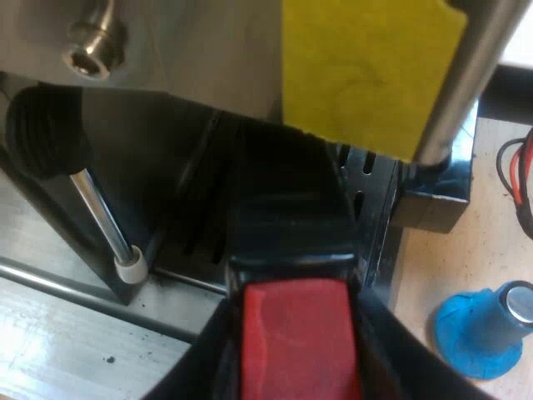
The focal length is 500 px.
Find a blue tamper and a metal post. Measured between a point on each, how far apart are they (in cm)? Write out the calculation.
Blue tamper: at (483, 330), depth ≈ 26.5 cm
Metal post: at (105, 215), depth ≈ 19.2 cm
Offset in the image plane ≈ 18.3 cm
Depth offset = 26.5 − 19.2 = 7.3 cm
Distance = √(offset in the image plane² + depth offset²) = √(18.3² + 7.3²) = 19.7 cm
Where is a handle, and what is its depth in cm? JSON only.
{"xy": [298, 330], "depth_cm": 8.5}
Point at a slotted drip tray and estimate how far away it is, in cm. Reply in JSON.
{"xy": [368, 180], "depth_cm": 29.0}
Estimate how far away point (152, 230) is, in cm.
26.6
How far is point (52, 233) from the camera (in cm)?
27.8
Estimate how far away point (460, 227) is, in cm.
34.0
